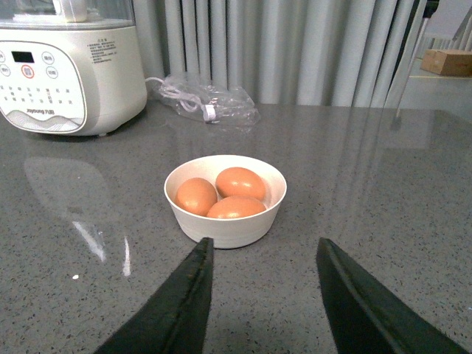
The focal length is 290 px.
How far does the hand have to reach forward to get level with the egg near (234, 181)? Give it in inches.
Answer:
7.5 in
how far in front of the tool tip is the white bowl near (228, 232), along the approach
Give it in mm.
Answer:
118 mm
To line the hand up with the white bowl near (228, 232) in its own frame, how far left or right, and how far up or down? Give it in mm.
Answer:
15 mm left; 93 mm down
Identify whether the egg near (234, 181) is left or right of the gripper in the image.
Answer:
left
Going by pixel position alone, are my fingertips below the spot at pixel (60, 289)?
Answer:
no
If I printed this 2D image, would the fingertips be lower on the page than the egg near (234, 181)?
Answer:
yes
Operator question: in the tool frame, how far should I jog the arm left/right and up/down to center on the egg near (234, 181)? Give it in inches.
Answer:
0.4 in left; 3.3 in down
